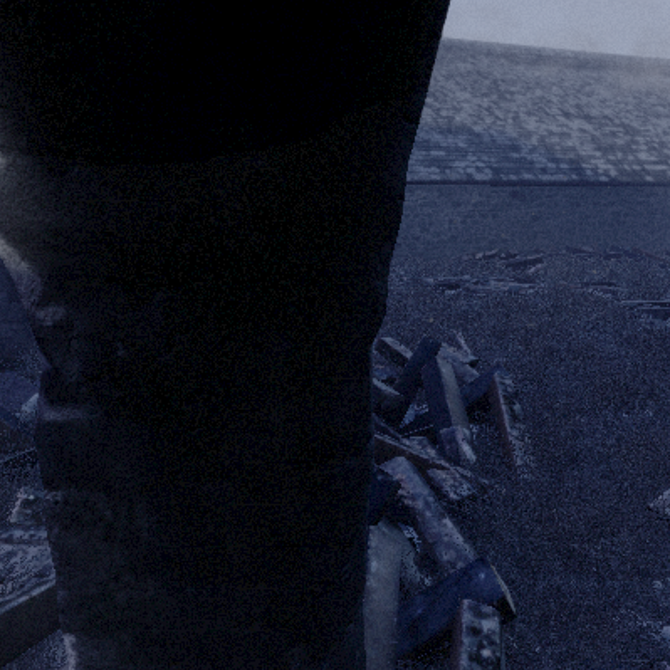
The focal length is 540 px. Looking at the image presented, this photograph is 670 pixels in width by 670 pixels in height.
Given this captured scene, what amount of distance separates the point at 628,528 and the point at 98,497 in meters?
2.89

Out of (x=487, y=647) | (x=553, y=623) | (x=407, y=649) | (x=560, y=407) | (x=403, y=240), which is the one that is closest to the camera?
(x=487, y=647)

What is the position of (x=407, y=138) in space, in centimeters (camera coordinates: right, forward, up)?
(16, 116, 44)

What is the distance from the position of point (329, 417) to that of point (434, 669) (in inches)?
61.5

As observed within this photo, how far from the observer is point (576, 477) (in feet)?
12.1

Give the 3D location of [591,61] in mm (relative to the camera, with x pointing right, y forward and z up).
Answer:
(12062, 23826, 12868)

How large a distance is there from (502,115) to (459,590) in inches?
797

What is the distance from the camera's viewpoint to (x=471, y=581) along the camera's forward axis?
8.05 ft

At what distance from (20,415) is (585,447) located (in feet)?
15.2

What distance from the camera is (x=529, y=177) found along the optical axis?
17524 millimetres

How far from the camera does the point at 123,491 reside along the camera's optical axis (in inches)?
55.9

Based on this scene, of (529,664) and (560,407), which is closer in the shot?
(529,664)

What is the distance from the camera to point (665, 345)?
22.4ft

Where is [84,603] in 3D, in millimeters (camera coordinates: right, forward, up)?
(-652, 1493, -695)

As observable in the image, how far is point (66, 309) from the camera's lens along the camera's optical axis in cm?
130

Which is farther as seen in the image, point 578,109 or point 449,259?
point 578,109

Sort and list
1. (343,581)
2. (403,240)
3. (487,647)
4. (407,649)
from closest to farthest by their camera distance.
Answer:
1. (343,581)
2. (487,647)
3. (407,649)
4. (403,240)

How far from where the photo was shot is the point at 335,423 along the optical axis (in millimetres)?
1530

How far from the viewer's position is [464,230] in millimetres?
17463

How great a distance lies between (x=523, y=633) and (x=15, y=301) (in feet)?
22.8

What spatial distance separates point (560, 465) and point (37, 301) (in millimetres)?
3581

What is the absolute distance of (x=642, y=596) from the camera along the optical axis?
2673 mm
